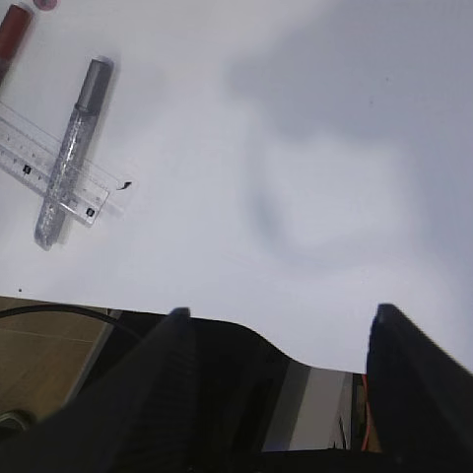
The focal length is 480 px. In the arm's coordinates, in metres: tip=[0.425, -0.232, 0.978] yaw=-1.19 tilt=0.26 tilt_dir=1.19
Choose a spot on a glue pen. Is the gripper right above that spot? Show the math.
Glue pen: pixel (86, 112)
Going straight down, the gripper lands at: (331, 186)
Error right in the picture ≈ -0.154 m
Error up in the picture ≈ 0.043 m
Picture right, in the arm's axes = (cos(yaw), sin(yaw)) = (cos(-1.19), sin(-1.19)) = (0.372, -0.928)
Picture up, in the arm's axes = (-sin(yaw), cos(yaw)) = (0.928, 0.372)
Move = error right · picture right + error up · picture up = -0.154 · (0.372, -0.928) + 0.043 · (0.928, 0.372) = (-0.017, 0.159) m
New position = tip + move = (0.425, -0.232) + (-0.017, 0.159) = (0.408, -0.073) m
Distance to move = √((-0.017)² + 0.159²) = 0.160 m
Lined up (within 0.02 m)? 0.160 ≥ 0.02, so no
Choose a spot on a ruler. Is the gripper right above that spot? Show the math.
Ruler: pixel (7, 138)
Going straight down, the gripper lands at: (331, 186)
Error right in the picture ≈ -0.214 m
Error up in the picture ≈ 0.027 m
Picture right, in the arm's axes = (cos(yaw), sin(yaw)) = (cos(-1.19), sin(-1.19)) = (0.372, -0.928)
Picture up, in the arm's axes = (-sin(yaw), cos(yaw)) = (0.928, 0.372)
Move = error right · picture right + error up · picture up = -0.214 · (0.372, -0.928) + 0.027 · (0.928, 0.372) = (-0.055, 0.209) m
New position = tip + move = (0.425, -0.232) + (-0.055, 0.209) = (0.370, -0.023) m
Distance to move = √((-0.055)² + 0.209²) = 0.216 m
Lined up (within 0.02 m)? 0.216 ≥ 0.02, so no
